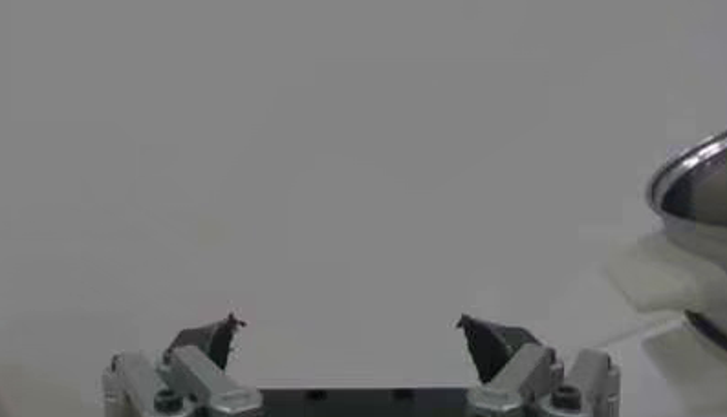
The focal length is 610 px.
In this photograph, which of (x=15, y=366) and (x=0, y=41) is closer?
(x=0, y=41)

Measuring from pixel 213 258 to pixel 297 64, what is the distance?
0.23 meters

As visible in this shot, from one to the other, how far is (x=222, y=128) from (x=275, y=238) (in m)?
0.13

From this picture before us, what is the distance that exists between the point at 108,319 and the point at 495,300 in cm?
42.6

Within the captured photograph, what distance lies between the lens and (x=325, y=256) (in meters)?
0.65

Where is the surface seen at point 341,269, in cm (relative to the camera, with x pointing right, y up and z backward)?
(-2.5, -6.6, -65.6)

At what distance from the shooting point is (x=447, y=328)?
67.9cm

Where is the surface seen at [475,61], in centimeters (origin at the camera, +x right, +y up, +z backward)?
(11.2, 14.9, -62.0)

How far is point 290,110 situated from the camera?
2.032ft

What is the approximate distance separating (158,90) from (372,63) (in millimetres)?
222

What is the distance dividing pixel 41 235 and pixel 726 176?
63.4 cm

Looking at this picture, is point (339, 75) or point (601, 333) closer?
point (339, 75)

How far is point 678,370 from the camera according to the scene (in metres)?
0.36

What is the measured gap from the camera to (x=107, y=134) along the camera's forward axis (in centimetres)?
61.3

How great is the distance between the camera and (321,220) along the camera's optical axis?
64.4 cm

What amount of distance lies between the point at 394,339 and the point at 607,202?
270 millimetres

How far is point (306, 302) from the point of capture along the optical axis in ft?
2.17

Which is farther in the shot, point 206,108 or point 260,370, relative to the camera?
point 260,370

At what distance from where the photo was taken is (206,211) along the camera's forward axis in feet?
2.08

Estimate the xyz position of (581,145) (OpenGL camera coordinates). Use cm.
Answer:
(22.4, 6.6, -64.4)

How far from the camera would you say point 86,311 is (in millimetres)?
648
